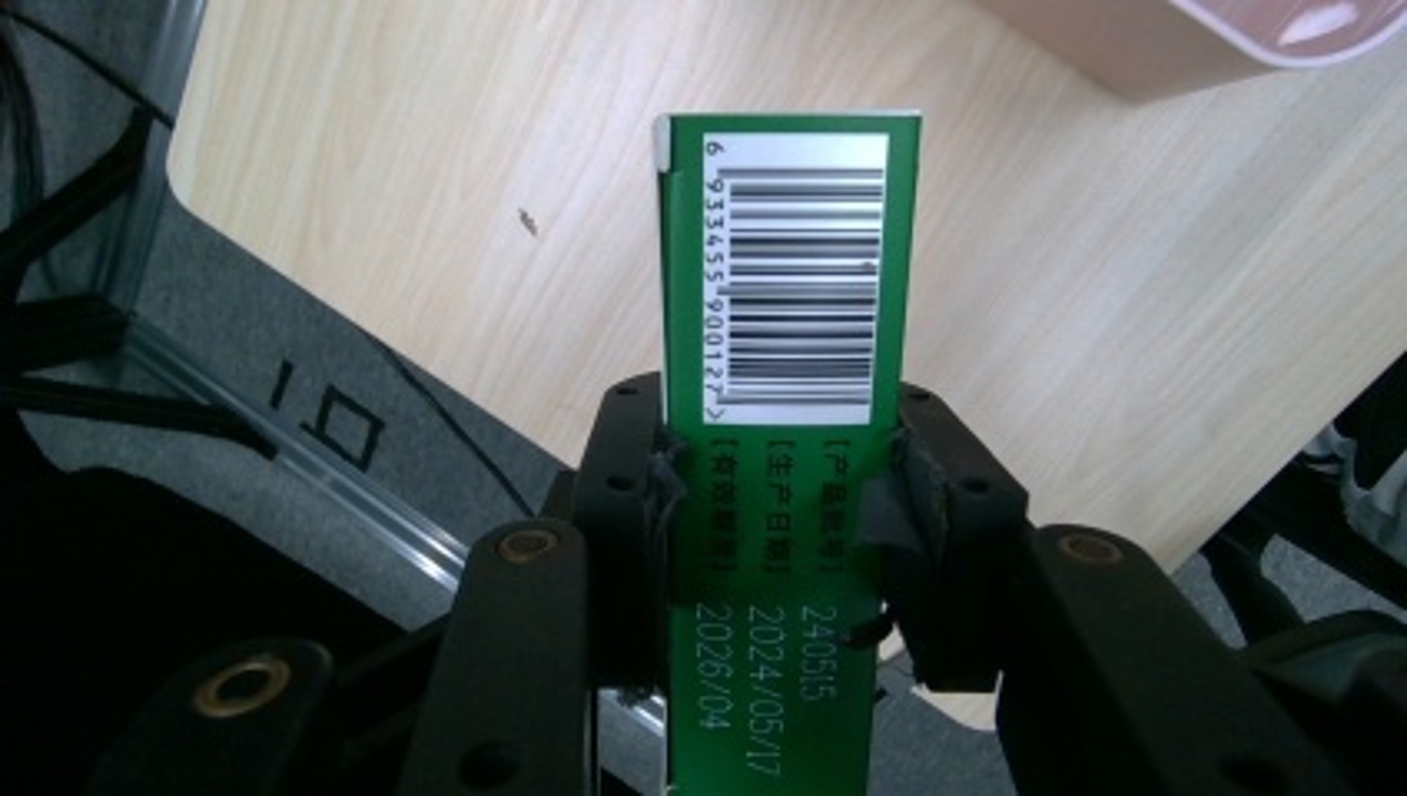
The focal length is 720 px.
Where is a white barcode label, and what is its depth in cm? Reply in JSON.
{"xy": [794, 187], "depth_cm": 8.3}
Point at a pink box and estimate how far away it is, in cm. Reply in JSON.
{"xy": [1159, 48], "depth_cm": 23.1}
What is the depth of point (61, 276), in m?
1.282
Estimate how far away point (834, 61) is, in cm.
33.2
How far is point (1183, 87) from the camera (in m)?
0.255
